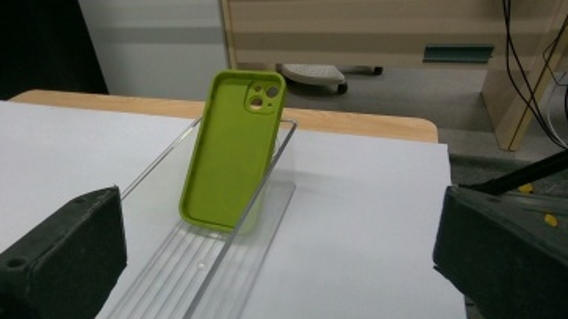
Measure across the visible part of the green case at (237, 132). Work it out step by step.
True span ≈ 15.4 cm
Edges: (212, 229), (253, 73)
Span in the image = sqrt((253 - 212)^2 + (229 - 73)^2) = 161 px
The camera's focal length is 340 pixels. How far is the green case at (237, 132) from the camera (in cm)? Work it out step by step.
Distance = focal length * true span / span in the image = 340 * 15.4 / 161 = 32.5 cm
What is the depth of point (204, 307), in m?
0.178
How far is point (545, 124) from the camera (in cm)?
124.9
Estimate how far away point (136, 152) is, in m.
0.438
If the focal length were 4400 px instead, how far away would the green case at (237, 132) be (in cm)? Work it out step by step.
Distance = focal length * true span / span in the image = 4400 * 15.4 / 161 = 420.9 cm
